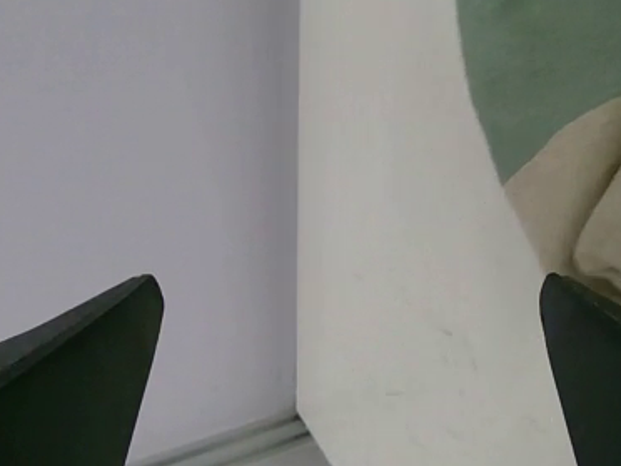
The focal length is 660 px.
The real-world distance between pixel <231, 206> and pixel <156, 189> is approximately 0.071 m.
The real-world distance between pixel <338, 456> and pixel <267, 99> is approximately 0.340 m.
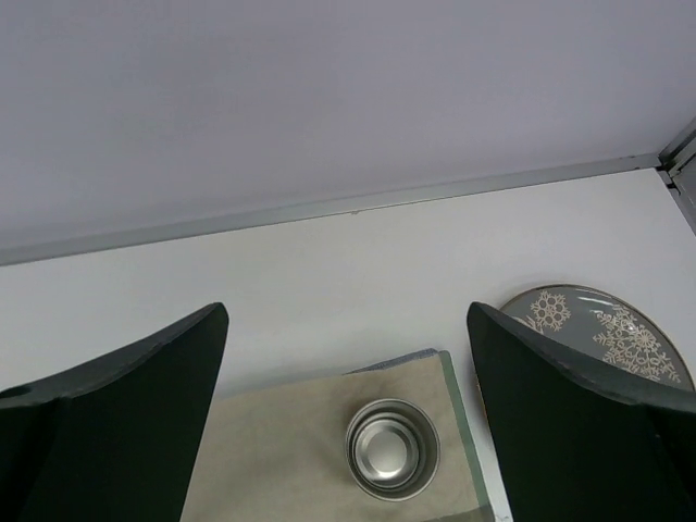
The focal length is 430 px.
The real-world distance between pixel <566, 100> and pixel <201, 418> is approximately 0.499 m.
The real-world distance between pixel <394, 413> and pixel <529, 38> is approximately 0.373 m.
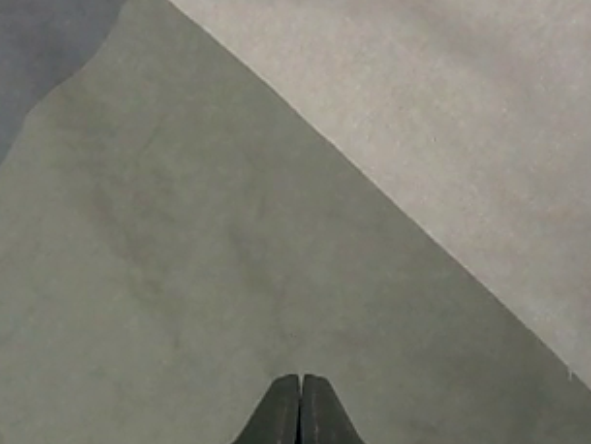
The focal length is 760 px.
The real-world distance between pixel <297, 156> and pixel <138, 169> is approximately 0.084 m.
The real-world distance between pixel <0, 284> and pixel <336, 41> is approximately 0.216 m.
